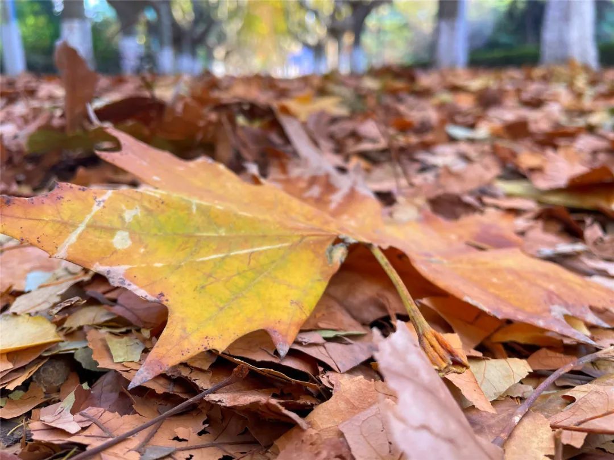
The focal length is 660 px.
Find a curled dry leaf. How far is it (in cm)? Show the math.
Position in the image: (74, 83)
Edge pixels: (66, 41), (78, 127)
Size in the image = √((78 - 66)² + (127 - 41)²) = 87 px
Real size ≈ 7.0 cm
Depth = focal length × real size / size in the image = 660 × 7.0 / 87 = 53.1 cm
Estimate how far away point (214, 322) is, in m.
0.341
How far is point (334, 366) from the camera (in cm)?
35.7
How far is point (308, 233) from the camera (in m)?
0.399
